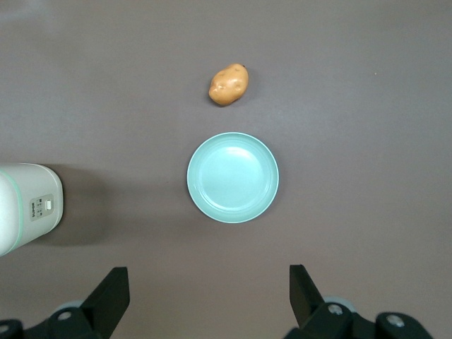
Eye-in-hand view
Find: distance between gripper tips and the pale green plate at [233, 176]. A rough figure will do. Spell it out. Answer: four hundred forty-nine millimetres
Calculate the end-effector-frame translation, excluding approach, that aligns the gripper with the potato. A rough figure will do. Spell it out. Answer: nine millimetres to the right and one hundred seventy-five millimetres up
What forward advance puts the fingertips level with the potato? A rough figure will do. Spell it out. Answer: four hundred eleven millimetres
